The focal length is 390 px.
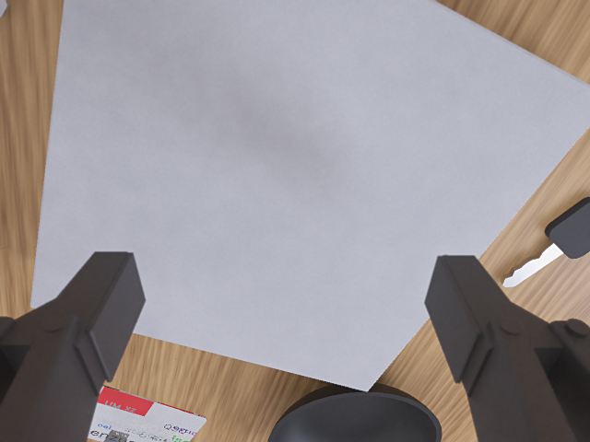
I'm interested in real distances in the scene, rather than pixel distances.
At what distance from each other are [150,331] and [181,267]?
3.7cm

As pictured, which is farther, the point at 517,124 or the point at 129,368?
the point at 129,368

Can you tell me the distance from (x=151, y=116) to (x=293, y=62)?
4.4 centimetres

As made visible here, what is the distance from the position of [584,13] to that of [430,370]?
177mm

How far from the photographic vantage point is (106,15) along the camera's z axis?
0.329ft

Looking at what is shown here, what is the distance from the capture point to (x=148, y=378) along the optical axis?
21.4 cm

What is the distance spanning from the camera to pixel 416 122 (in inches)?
4.63

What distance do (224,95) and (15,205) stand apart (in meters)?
0.10

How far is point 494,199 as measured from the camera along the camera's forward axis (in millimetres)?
133

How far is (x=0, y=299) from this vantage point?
0.593ft

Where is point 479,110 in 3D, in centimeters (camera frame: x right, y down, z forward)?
(5.5, -3.3, 11.6)

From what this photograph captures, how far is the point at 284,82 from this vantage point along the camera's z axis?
0.362ft

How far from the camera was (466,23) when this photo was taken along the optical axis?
10.4cm

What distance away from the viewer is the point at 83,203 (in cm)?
12.9

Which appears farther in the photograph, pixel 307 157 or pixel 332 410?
pixel 332 410

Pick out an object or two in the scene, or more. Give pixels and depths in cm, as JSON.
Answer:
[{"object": "bowl", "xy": [357, 417], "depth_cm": 23.2}, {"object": "card", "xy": [140, 419], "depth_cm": 23.2}, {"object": "box", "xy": [291, 166], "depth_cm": 12.4}, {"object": "key", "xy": [562, 240], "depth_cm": 16.8}]

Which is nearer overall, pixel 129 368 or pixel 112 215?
pixel 112 215

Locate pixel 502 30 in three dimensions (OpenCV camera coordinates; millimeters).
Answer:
(67, -62, 127)
